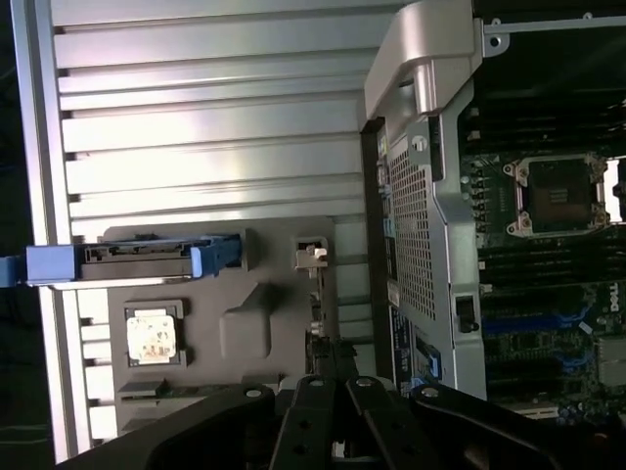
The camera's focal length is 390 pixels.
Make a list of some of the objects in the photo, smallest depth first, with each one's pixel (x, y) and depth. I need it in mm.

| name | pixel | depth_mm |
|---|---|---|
| CPU processor | [154, 328] | 348 |
| CPU processor | [555, 195] | 353 |
| green motherboard | [552, 255] | 355 |
| gray foam tray | [272, 242] | 366 |

